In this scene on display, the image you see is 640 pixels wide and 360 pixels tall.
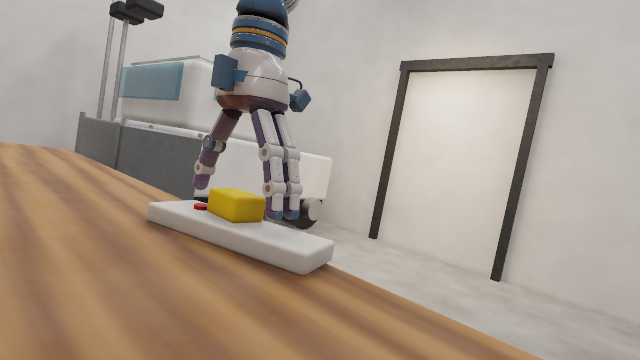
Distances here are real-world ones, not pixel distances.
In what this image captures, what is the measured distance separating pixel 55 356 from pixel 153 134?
7.299 feet

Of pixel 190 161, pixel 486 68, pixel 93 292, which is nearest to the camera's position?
pixel 93 292

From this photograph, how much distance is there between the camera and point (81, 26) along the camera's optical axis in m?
4.156

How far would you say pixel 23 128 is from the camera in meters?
3.906

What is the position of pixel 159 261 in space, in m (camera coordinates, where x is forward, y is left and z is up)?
(0.248, 0.126, -0.064)

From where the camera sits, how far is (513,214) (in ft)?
11.010

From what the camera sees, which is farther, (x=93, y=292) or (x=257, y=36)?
(x=257, y=36)

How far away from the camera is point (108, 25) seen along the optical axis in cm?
437.8

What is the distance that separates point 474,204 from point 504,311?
1.384 metres

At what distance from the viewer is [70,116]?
4.239 m

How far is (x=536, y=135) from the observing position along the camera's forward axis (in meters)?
3.357

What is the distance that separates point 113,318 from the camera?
0.166 m

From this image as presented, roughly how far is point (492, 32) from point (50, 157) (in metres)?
4.309

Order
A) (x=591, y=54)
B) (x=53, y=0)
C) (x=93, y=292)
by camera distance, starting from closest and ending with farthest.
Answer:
(x=93, y=292), (x=591, y=54), (x=53, y=0)

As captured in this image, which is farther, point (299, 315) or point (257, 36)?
point (257, 36)

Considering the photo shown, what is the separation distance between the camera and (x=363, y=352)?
177mm

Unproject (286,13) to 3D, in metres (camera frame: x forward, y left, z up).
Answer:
(0.313, 0.033, 0.165)

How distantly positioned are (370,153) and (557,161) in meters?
2.181

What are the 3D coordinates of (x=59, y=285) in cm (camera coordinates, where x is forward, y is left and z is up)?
(18.8, 15.5, -6.3)

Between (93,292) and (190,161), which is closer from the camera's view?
(93,292)

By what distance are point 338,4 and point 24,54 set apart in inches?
169.00

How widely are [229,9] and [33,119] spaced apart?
3.510m

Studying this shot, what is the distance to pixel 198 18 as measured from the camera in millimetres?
5312
